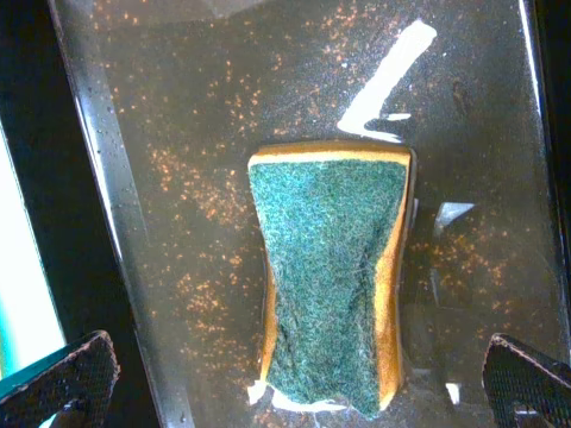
**Question:** Of the point at (221, 175) and the point at (389, 180), which lies nearer to the camera?
**Answer:** The closer one is the point at (389, 180).

**Question:** I need to know if the sponge located at (330, 279) is closer than 280 mm to the camera. True or false?
**Answer:** true

**Question:** How much deeper does the black tray located at (569, 178) sit in the image than the point at (92, 362) in millimeters?
**Answer:** Roughly 37 mm.

**Question:** Checking: how far is the point at (338, 162) from my camera right now in millimeters?
**Answer:** Roughly 120 mm from the viewpoint.

**Question:** Taking the point at (553, 376) as the closer one, how much farther is the point at (315, 44) in millimeters?
**Answer:** Looks like 73 mm.

**Question:** how far between the black tray located at (569, 178) and the sponge located at (330, 279)
Measure in millimeters.
**Answer:** roughly 86 mm

